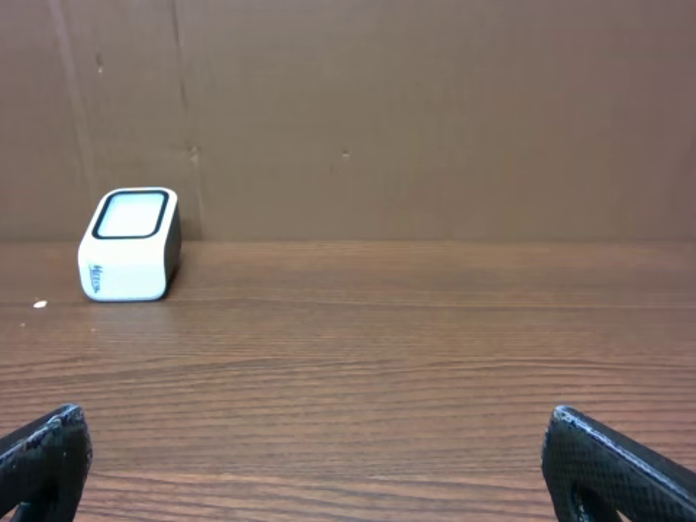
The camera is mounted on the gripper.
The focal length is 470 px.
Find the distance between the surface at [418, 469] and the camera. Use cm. around 30.7 centimeters
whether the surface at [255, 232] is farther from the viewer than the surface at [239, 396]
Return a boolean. true
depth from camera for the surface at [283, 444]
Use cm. around 32.1 centimeters
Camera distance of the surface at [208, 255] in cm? around 59.3 centimeters
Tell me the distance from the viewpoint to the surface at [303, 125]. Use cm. around 58.3 centimeters
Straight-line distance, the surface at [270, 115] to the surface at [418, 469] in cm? around 43.7 centimeters
